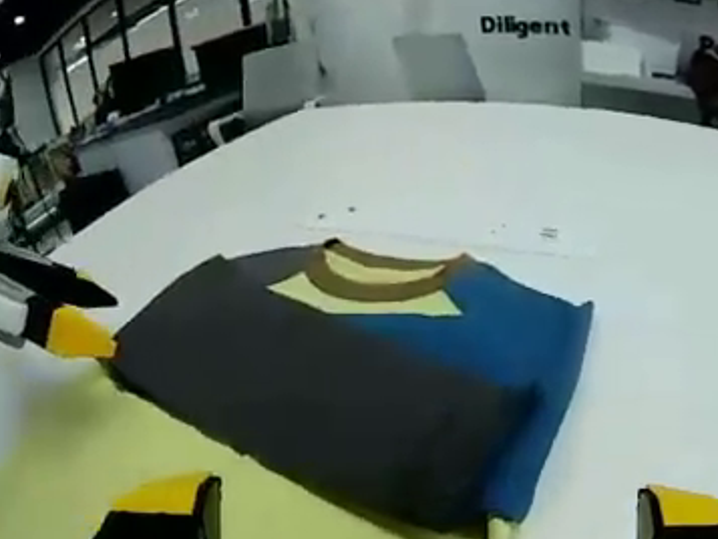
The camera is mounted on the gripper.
Comparing the point at column 491, row 479 with the point at column 151, row 361, the object at greater depth is the point at column 151, row 361.
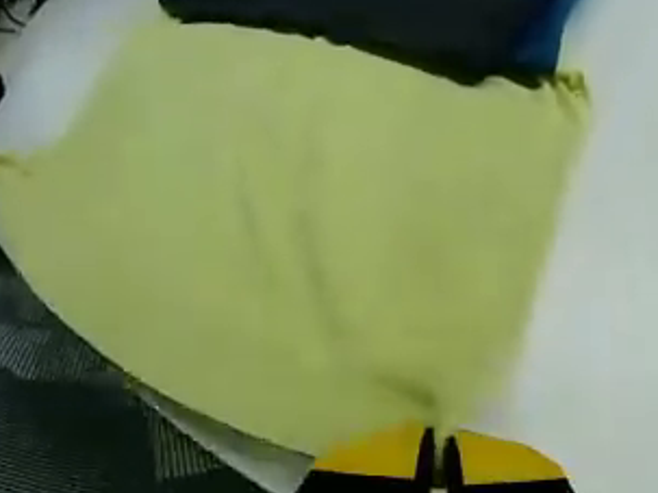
Comparing the point at column 313, row 90 with the point at column 500, row 220, the object at greater depth is the point at column 313, row 90.
